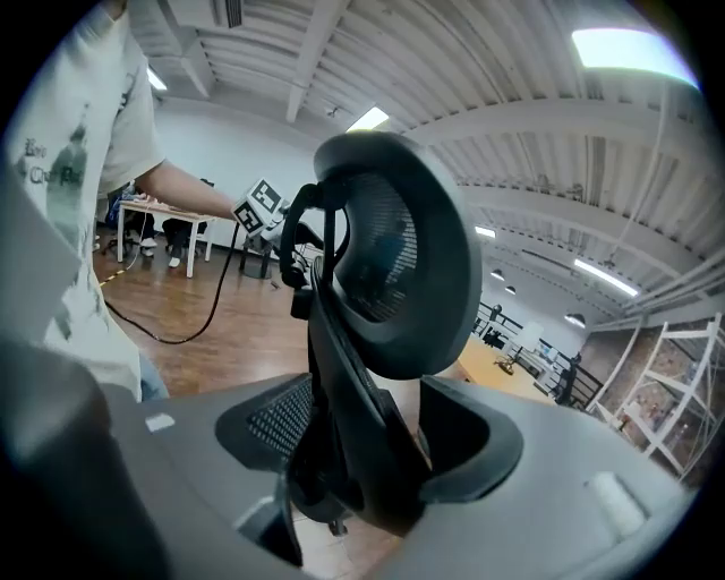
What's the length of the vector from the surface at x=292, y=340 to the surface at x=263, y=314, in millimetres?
~482 millimetres

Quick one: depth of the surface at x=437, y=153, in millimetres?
~2337 millimetres

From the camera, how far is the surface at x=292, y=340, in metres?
~1.592 metres

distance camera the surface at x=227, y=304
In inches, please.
~61.4 inches

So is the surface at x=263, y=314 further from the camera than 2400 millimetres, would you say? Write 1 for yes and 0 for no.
0

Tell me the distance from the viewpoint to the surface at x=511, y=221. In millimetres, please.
~3077 millimetres

